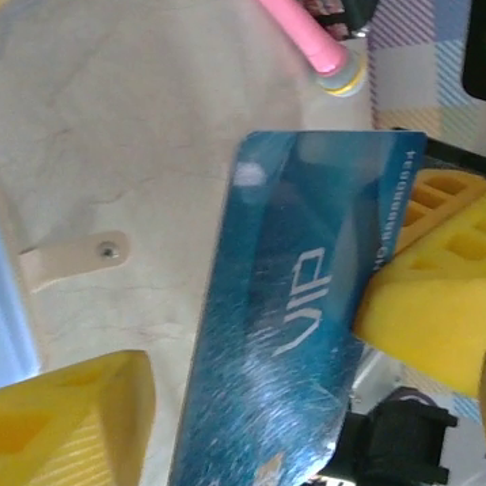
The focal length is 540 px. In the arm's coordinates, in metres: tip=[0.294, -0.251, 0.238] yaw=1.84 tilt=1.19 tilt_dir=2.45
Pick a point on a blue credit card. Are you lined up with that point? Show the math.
Blue credit card: at (293, 312)
Going straight down, the gripper lands at: (282, 374)
Gap right in the picture ≈ -0.002 m
Gap up in the picture ≈ 0.011 m
Picture right, in the arm's axes = (cos(yaw), sin(yaw)) = (cos(1.84), sin(1.84)) = (-0.266, 0.964)
Picture up, in the arm's axes = (-sin(yaw), cos(yaw)) = (-0.964, -0.266)
Move = gap right × picture right + gap up × picture up = -0.002 × (-0.266, 0.964) + 0.011 × (-0.964, -0.266) = (-0.010, -0.005) m
Goal = tip + move = (0.294, -0.251) + (-0.010, -0.005) = (0.284, -0.256) m
Length of the move = √((-0.010)² + (-0.005)²) = 0.011 m
Lined up (within 0.02 m)? 0.011 < 0.02, so yes
